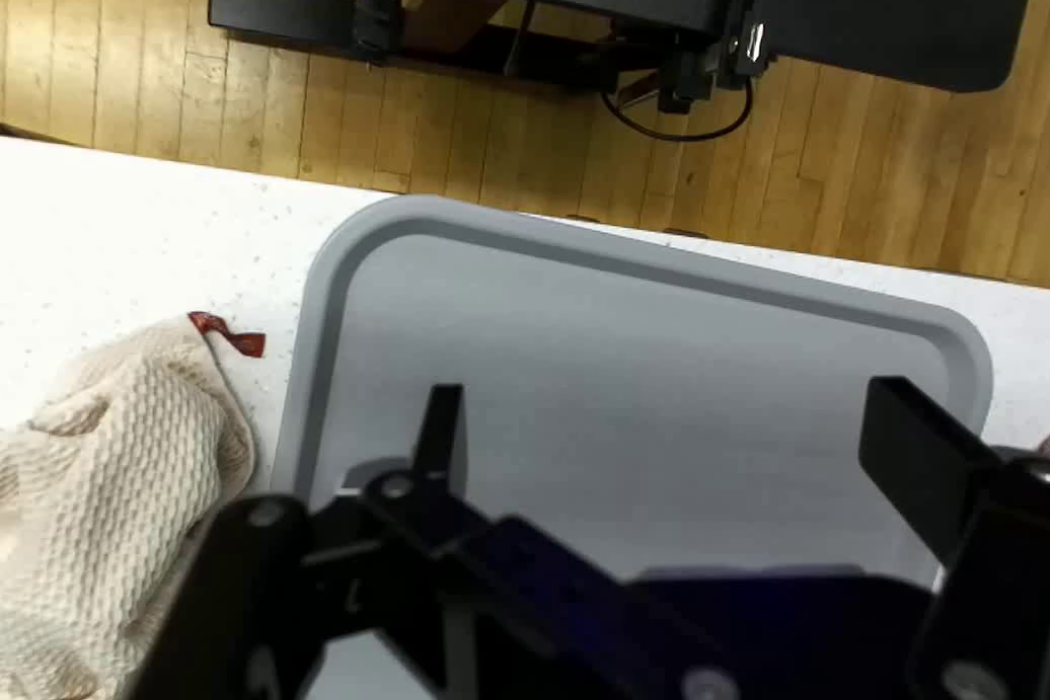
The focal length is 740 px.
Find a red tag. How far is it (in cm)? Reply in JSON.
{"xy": [227, 335], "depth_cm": 36.1}
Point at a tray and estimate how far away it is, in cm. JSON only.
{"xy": [599, 376], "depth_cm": 41.2}
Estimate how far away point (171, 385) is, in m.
0.32
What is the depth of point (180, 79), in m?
1.12
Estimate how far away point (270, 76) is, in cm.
114.7
